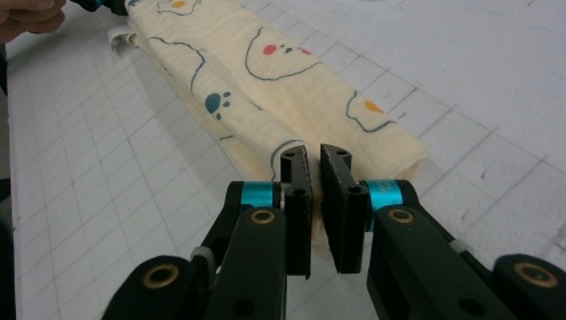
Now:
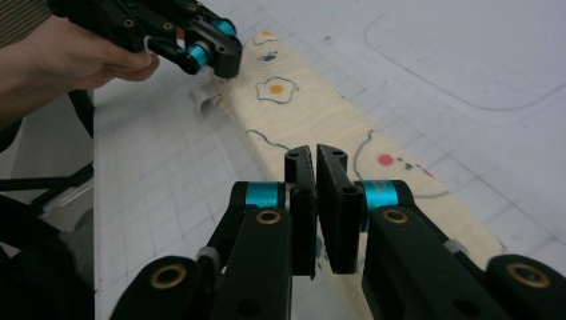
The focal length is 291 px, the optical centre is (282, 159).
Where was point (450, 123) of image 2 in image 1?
[339, 20]
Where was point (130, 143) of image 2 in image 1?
[45, 92]
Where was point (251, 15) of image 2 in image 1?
out of view
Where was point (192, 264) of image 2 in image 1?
on the gripper
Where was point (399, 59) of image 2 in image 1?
out of view
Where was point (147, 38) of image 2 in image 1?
out of view
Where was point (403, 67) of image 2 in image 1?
out of view
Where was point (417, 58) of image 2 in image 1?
out of view
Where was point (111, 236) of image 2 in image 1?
[27, 177]
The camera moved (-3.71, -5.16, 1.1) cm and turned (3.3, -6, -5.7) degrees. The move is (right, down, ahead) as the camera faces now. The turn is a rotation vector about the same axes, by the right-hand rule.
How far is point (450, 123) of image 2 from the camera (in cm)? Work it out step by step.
Match in image 1: (339, 20)
Lens distortion: small
Without the rotation = (339, 20) rotated by (-3.3, 6, 5.7) degrees = (382, 44)
Shift in y = 44 - 123 = -79 px
Pixels from centre = 44 - 159 = -115 px
Depth = (focal length × move down - pixels from centre × move ahead) / shift = (291 × (-5.16) - (-115) × 1.1) / (-79) = (-1501.56 - (-126.5)) / (-79) = -1375.06 / (-79) = 17.4 cm
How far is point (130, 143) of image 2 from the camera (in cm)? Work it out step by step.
Match in image 1: (45, 92)
Lens distortion: small
Without the rotation = (45, 92) rotated by (-3.3, 6, 5.7) degrees = (101, 94)
Shift in y = 94 - 143 = -49 px
Pixels from centre = 94 - 159 = -65 px
Depth = (focal length × move down - pixels from centre × move ahead) / shift = (291 × (-5.16) - (-65) × 1.1) / (-49) = (-1501.56 - (-71.5)) / (-49) = -1430.06 / (-49) = 29.2 cm
